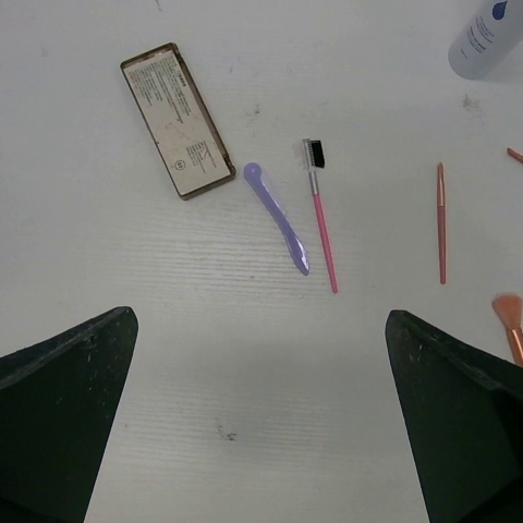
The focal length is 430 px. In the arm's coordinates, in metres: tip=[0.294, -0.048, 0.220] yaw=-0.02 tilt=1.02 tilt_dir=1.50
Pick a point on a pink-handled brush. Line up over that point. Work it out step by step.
Pink-handled brush: pixel (319, 224)
Spot straight below the gripper: (252, 322)
Error right in the image ≈ 0.056 m
Error up in the image ≈ 0.082 m
Image right, in the arm's axes = (cos(yaw), sin(yaw)) = (cos(-0.02), sin(-0.02)) = (1.000, -0.020)
Image up, in the arm's axes = (-sin(yaw), cos(yaw)) = (0.020, 1.000)
Move = error right × image right + error up × image up = 0.056 × (1.000, -0.020) + 0.082 × (0.020, 1.000) = (0.058, 0.081) m
Goal = tip + move = (0.294, -0.048) + (0.058, 0.081) = (0.352, 0.033) m
Length of the move = √(0.058² + 0.081²) = 0.100 m
Lined up before moving (within 0.02 m)? 0.100 ≥ 0.02, so no
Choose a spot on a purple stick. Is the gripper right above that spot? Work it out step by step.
Purple stick: pixel (274, 205)
Spot straight below the gripper: (252, 322)
Error right in the image ≈ 0.017 m
Error up in the image ≈ 0.098 m
Image right, in the arm's axes = (cos(yaw), sin(yaw)) = (cos(-0.02), sin(-0.02)) = (1.000, -0.020)
Image up, in the arm's axes = (-sin(yaw), cos(yaw)) = (0.020, 1.000)
Move = error right × image right + error up × image up = 0.017 × (1.000, -0.020) + 0.098 × (0.020, 1.000) = (0.019, 0.098) m
Goal = tip + move = (0.294, -0.048) + (0.019, 0.098) = (0.313, 0.050) m
Length of the move = √(0.019² + 0.098²) = 0.100 m
Lined up (within 0.02 m)? 0.100 ≥ 0.02, so no
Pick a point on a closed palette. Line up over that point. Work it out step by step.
Closed palette: pixel (179, 120)
Spot straight below the gripper: (252, 322)
Error right in the image ≈ -0.062 m
Error up in the image ≈ 0.167 m
Image right, in the arm's axes = (cos(yaw), sin(yaw)) = (cos(-0.02), sin(-0.02)) = (1.000, -0.020)
Image up, in the arm's axes = (-sin(yaw), cos(yaw)) = (0.020, 1.000)
Move = error right × image right + error up × image up = -0.062 × (1.000, -0.020) + 0.167 × (0.020, 1.000) = (-0.059, 0.168) m
Goal = tip + move = (0.294, -0.048) + (-0.059, 0.168) = (0.235, 0.120) m
Length of the move = √((-0.059)² + 0.168²) = 0.178 m
Lined up before moving (within 0.02 m)? 0.178 ≥ 0.02, so no
